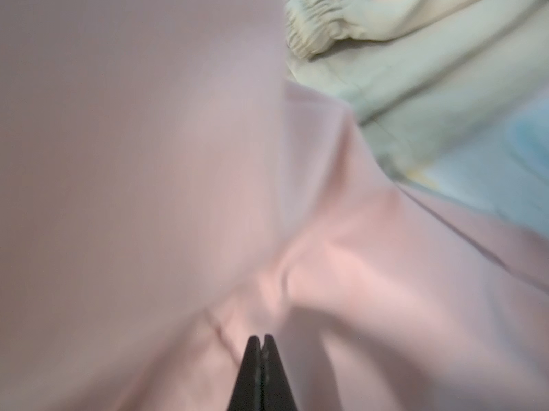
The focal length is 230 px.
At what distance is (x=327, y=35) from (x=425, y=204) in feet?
0.441

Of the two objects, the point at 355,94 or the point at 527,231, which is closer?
the point at 527,231

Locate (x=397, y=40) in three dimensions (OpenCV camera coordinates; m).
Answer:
(0.089, -0.113, 0.182)

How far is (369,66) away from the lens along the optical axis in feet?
0.595

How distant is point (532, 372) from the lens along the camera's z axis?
0.099m

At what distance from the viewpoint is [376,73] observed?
175 millimetres

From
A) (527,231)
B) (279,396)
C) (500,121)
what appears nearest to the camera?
(279,396)

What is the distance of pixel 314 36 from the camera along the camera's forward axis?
17.9cm

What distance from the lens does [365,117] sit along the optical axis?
161 millimetres

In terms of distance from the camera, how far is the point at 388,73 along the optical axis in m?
0.171

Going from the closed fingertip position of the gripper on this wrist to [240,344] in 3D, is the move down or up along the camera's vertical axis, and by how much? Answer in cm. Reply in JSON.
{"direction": "down", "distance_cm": 2.3}

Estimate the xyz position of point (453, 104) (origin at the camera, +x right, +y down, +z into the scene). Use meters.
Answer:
(0.101, -0.054, 0.142)

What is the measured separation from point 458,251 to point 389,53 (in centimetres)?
13.8

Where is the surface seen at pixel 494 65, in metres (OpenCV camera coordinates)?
(0.123, -0.074, 0.143)

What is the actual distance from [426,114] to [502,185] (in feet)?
0.175

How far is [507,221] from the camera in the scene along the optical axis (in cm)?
10.8

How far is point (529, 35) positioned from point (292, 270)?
0.181 meters

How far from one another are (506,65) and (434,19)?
62mm

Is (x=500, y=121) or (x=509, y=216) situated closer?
(x=509, y=216)

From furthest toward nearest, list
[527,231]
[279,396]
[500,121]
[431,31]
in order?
[431,31]
[500,121]
[527,231]
[279,396]

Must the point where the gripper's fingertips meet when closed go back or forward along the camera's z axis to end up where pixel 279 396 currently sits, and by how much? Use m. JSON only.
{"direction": "back", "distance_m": 0.027}

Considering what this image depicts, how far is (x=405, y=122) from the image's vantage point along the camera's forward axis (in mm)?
148

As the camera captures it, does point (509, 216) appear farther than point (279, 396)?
Yes

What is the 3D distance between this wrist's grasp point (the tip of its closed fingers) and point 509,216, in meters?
0.121

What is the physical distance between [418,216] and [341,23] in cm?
13.7

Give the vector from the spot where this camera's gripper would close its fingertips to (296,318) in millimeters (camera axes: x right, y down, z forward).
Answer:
(20, 5, 35)

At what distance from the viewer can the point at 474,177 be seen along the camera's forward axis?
12.0 cm
